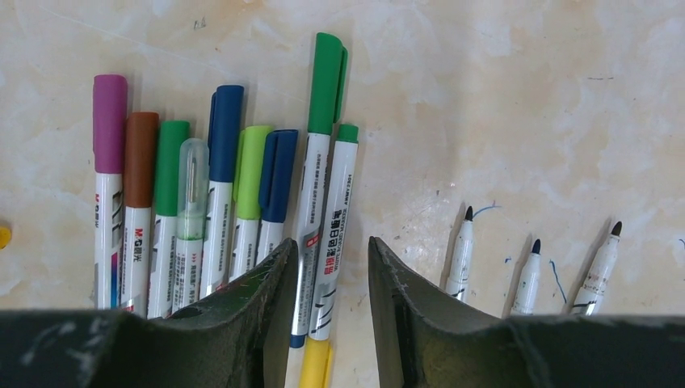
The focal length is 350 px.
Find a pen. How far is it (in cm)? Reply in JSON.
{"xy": [329, 52], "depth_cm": 14.7}
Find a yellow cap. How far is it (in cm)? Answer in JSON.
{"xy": [313, 371], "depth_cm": 16.6}
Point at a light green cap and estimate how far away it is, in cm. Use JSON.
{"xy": [253, 137], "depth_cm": 15.0}
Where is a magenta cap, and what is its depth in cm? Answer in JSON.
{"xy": [110, 86], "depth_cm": 14.5}
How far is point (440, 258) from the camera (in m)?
0.170
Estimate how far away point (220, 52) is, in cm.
15.5
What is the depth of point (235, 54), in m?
0.155
